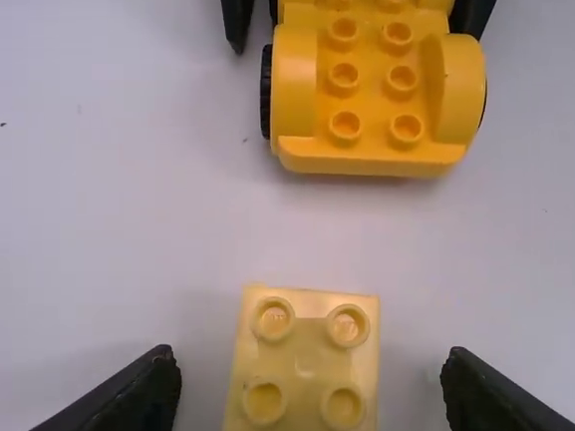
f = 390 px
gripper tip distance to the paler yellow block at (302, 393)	1.3 centimetres
